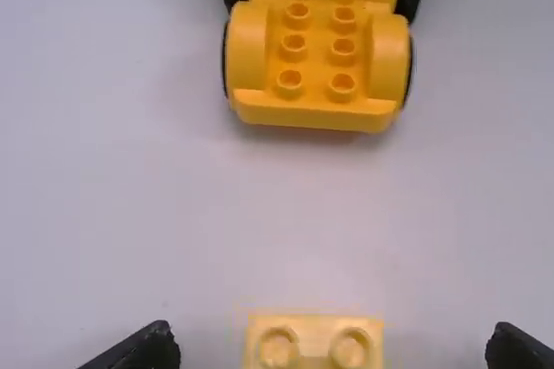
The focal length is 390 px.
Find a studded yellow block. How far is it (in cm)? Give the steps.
Position in the image: (318, 48)
Edges: (225, 46), (410, 46)
Size in pixels = 410 - 225 = 185 px
Physical size ≈ 5.4 cm
Depth = focal length × physical size / size in pixels = 390 × 5.4 / 185 = 11.4 cm
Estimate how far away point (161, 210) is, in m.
0.119
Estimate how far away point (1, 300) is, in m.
0.104
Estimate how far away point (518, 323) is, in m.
0.112
